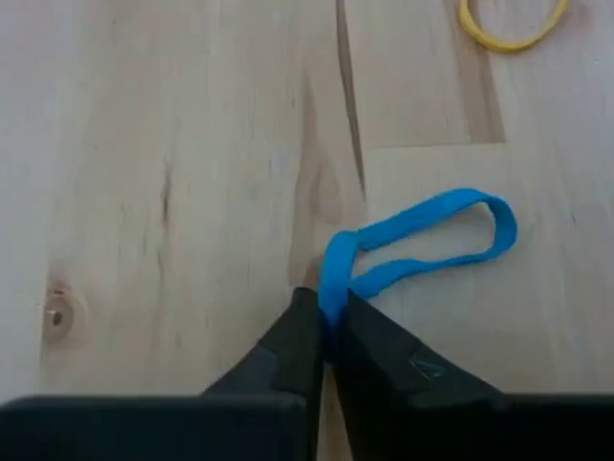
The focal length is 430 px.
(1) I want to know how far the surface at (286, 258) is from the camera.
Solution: 5 in
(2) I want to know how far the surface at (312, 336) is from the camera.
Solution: 3 in
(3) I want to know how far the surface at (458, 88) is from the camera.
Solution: 5 in
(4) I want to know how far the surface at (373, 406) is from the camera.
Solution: 3 in
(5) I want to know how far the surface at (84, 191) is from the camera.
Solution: 5 in
